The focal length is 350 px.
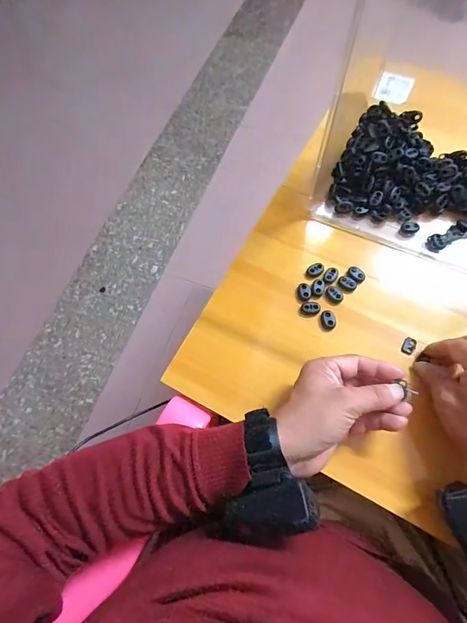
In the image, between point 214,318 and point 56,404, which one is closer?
point 214,318

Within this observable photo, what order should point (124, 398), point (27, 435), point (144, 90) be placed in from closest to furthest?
point (27, 435)
point (124, 398)
point (144, 90)

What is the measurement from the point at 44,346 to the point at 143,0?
1317 millimetres

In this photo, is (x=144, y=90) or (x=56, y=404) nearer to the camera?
(x=56, y=404)

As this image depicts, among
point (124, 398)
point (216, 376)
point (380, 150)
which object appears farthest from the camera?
point (124, 398)

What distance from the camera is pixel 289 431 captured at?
284 millimetres

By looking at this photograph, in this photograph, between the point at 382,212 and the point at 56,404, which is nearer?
the point at 382,212

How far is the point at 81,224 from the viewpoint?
3.433 ft

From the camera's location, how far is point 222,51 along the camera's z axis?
1.406 metres

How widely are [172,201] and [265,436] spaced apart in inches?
38.15

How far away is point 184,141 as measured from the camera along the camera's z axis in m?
1.231

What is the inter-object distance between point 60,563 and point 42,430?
67.5 cm

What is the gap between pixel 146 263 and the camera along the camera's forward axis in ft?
3.400

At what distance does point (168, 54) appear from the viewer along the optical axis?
139.7 centimetres

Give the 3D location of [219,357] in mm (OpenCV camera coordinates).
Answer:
(-16, 52, 399)

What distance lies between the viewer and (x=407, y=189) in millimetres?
438

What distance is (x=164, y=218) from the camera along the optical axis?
1094mm

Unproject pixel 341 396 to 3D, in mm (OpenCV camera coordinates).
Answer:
(91, 71, 297)

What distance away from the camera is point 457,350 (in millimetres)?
327

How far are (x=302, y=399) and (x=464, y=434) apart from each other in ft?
0.454

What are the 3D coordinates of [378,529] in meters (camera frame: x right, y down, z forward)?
(0.147, 0.220, 0.358)

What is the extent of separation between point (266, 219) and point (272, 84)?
3.376 ft

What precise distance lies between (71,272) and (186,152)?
22.25 inches
